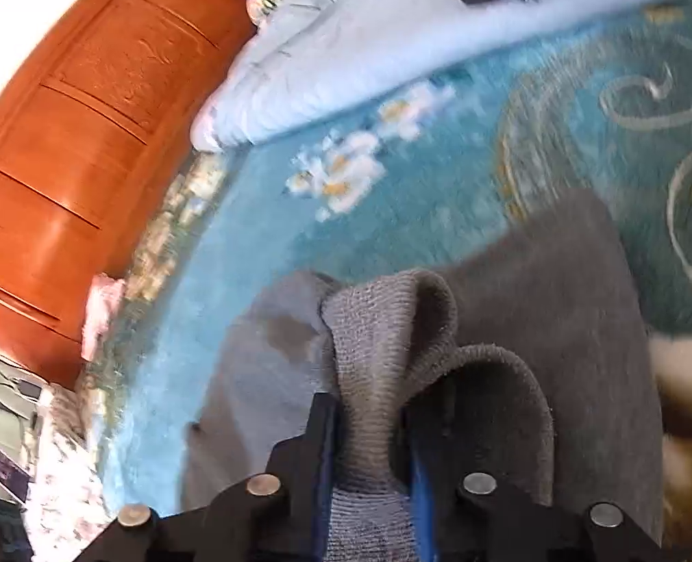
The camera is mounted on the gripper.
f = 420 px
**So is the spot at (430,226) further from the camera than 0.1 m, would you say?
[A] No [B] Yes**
[B] Yes

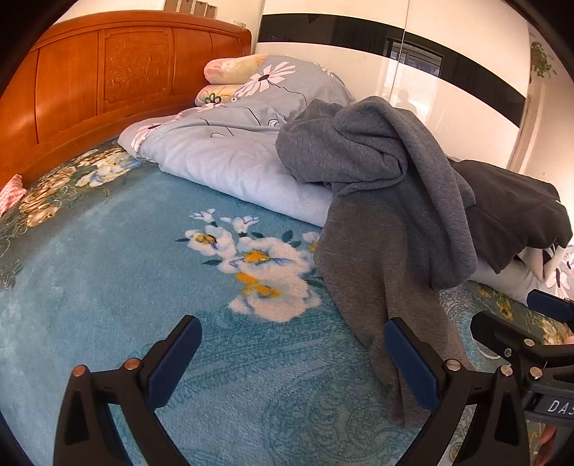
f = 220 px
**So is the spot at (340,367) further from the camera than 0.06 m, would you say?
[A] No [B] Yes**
[B] Yes

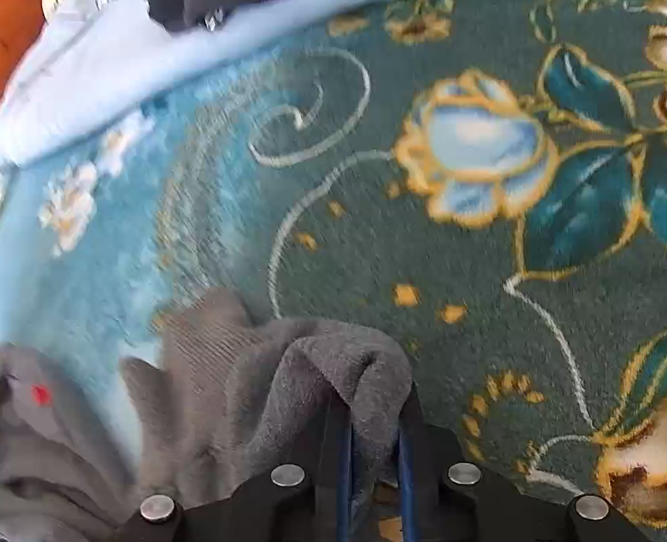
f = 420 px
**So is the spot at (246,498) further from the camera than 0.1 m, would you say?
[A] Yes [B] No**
[B] No

